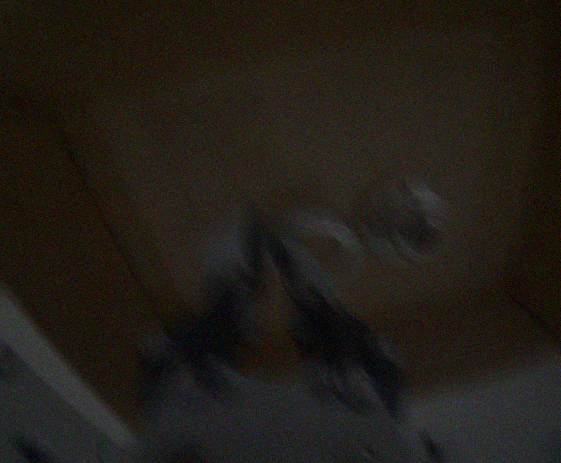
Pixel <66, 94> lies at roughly 9.9 cm from the camera.
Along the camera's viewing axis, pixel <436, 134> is 13.7 cm out.
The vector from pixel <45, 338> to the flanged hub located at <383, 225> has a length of 19.8 cm.
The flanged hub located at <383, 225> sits 15.0 cm from the camera.
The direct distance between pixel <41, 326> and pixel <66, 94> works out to 11.3 cm.
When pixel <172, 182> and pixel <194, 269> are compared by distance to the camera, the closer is pixel <172, 182>.
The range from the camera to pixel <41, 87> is 8.9 cm.
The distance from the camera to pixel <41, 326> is 9.6 cm.
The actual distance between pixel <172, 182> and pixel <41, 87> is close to 7.2 cm.
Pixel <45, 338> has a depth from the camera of 9.8 cm.
